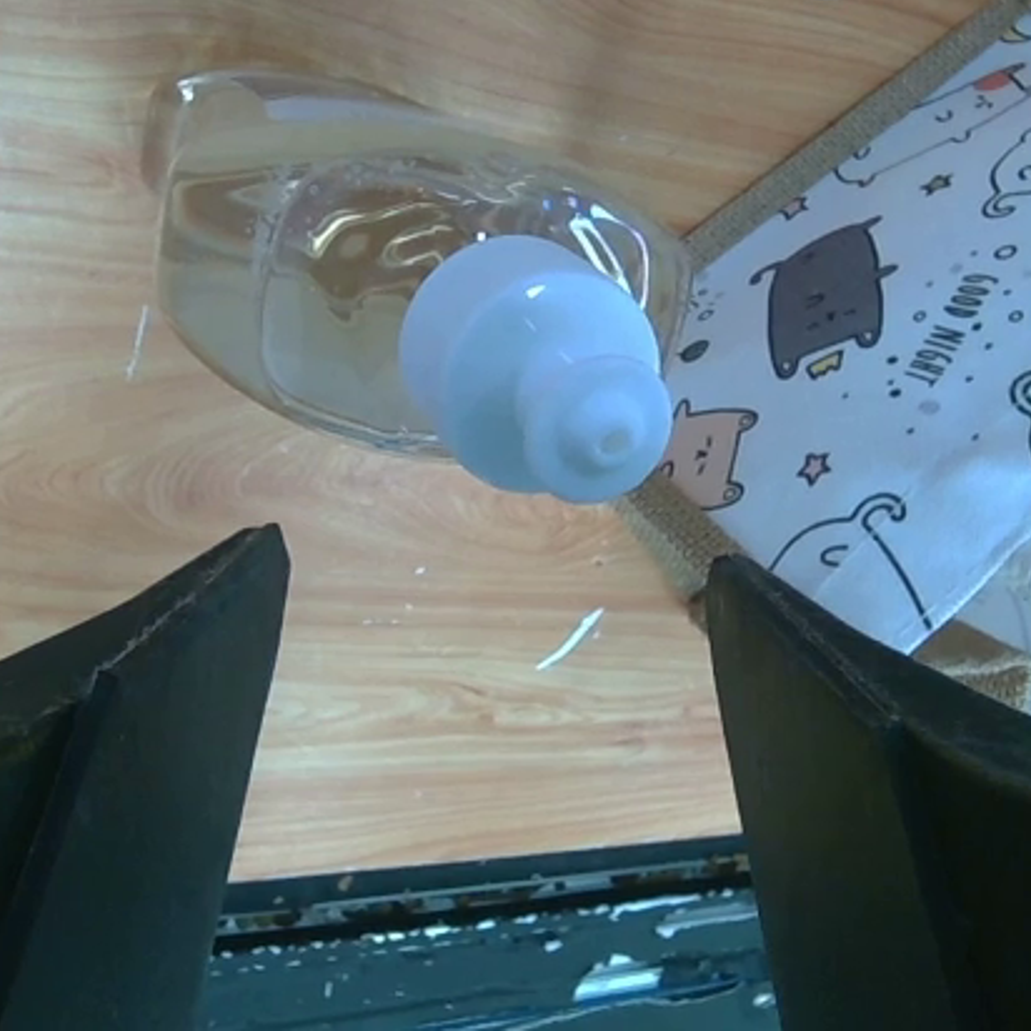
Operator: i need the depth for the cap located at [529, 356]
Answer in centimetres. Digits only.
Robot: 11.2
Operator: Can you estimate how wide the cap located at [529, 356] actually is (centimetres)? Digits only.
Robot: 3.8
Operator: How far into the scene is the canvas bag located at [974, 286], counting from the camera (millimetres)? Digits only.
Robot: 242
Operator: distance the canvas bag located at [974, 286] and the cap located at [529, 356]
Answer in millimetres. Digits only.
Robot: 176
